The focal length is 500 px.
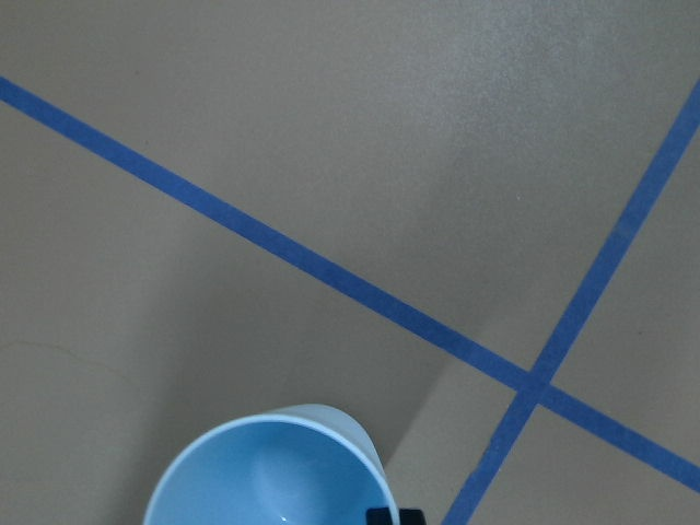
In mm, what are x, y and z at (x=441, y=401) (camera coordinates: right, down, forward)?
(40, 63, 225)

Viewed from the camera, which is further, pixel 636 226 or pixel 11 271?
pixel 11 271

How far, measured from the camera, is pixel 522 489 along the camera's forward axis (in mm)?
223

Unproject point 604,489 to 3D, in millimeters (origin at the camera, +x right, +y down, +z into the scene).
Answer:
(111, 100, 221)

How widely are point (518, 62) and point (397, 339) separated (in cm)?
13.2

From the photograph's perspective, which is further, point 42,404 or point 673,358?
point 42,404

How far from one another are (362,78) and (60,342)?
0.609 feet

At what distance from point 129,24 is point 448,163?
0.522 ft

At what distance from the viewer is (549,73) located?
0.716 feet

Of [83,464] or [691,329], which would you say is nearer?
[691,329]

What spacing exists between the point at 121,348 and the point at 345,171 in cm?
13.2

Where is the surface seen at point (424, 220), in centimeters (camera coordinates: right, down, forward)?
(3.3, -1.8, 22.3)

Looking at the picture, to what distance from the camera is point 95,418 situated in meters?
0.24

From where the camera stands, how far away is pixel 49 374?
237 millimetres

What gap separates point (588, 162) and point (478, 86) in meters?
0.06

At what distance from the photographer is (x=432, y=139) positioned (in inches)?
8.75

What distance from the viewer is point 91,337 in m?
0.23

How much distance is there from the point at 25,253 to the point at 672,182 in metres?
0.29

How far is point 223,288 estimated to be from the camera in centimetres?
23.0

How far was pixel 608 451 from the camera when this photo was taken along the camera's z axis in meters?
0.22

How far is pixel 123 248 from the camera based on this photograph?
0.765ft
